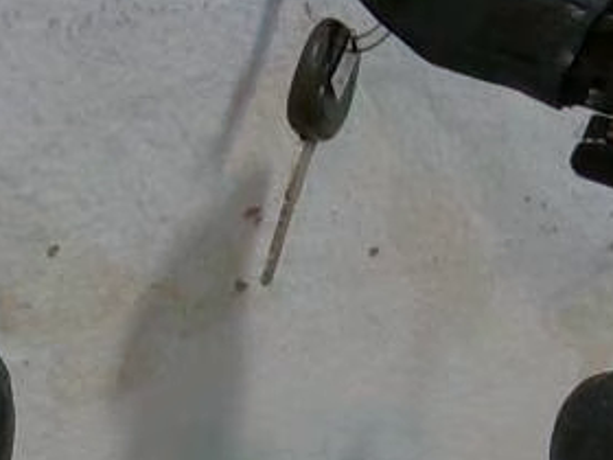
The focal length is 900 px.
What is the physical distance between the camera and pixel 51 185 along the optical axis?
261mm

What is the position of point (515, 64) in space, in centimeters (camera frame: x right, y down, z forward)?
(5.1, -3.9, 22.9)

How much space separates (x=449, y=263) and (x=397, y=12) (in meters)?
0.124

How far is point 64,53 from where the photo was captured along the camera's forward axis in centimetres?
25.2

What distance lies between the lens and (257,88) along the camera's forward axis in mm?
282

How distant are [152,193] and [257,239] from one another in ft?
0.136

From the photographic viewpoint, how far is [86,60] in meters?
0.255

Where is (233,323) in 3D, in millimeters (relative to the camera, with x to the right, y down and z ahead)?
(-25, 33, 305)

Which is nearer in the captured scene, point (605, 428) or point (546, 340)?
point (605, 428)

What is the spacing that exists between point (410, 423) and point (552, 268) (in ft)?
0.277

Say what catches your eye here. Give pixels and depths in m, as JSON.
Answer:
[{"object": "key", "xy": [305, 117], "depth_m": 0.291}]

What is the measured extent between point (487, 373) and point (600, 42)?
0.182 meters

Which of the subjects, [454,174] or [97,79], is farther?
[454,174]

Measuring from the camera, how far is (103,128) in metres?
0.263

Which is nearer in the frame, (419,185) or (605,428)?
(605,428)

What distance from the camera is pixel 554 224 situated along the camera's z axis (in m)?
0.359

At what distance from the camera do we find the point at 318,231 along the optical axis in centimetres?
30.9

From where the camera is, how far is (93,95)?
0.849ft
